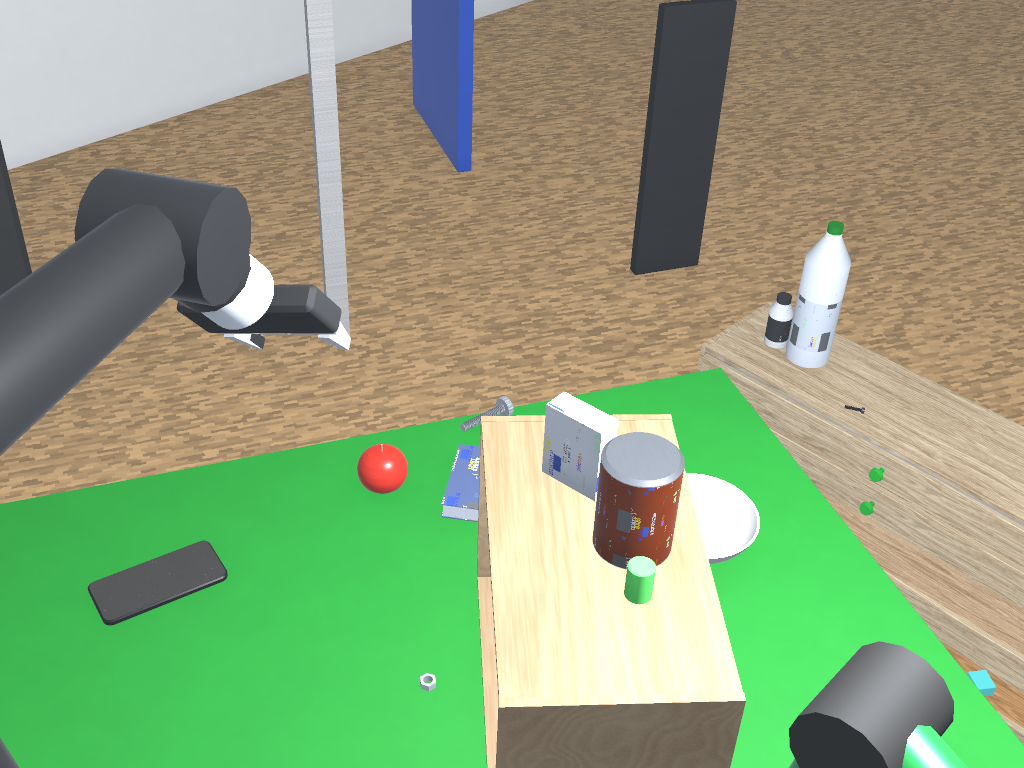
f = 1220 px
1. Please estimate how far the can at (637, 498) lies from the bolt at (500, 409). (in m) Leave out the unit.
0.62
2. Which of these is closer to the viewer: the phone at (156, 582) or the bolt at (500, 409)?
phone
3. Judging from the image, how far is the spot at pixel (890, 473) from the phone at (156, 582) in m? Leave out the unit.
1.45
4. Could you work out the distance between the cylinder at (639, 580) and the spot at pixel (226, 571) in m? Leave out the unit.
0.57
5. The spot at pixel (137, 569) is how far from the spot at pixel (633, 38) in m? Leave out the unit.
4.13
